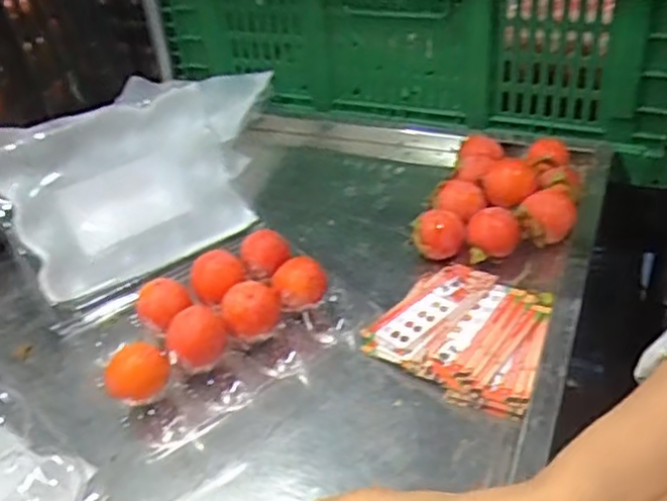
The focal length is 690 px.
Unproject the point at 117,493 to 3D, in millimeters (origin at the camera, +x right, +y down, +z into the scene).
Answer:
(-138, 155, 440)

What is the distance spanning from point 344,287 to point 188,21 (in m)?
0.457

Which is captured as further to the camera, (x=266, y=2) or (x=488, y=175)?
(x=266, y=2)

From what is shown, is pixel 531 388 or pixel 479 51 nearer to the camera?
pixel 531 388

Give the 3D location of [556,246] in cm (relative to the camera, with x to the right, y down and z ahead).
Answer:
(19.0, -0.3, 58.4)

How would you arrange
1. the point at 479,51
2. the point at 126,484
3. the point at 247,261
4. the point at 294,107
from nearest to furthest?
the point at 126,484 < the point at 247,261 < the point at 479,51 < the point at 294,107

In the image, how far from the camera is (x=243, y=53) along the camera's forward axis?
0.843 metres

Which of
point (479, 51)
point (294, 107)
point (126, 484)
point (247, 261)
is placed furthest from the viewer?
point (294, 107)

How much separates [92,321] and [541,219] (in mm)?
374

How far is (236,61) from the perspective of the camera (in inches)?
33.45

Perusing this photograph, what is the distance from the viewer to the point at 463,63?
2.438ft

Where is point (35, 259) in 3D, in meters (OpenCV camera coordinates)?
(-0.230, 0.007, 0.531)

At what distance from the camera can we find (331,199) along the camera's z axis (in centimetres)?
69.4

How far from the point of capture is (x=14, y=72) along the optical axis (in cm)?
71.1

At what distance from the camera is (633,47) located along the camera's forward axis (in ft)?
2.130

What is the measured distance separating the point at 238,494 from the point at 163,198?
0.901 feet

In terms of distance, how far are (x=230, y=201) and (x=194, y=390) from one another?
0.196 metres

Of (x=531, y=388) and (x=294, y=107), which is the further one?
(x=294, y=107)

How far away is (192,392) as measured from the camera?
482 millimetres

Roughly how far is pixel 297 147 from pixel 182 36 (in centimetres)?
20.6

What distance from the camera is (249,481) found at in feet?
1.454

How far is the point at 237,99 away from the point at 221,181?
22.9 cm

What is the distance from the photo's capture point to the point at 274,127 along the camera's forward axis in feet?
2.608
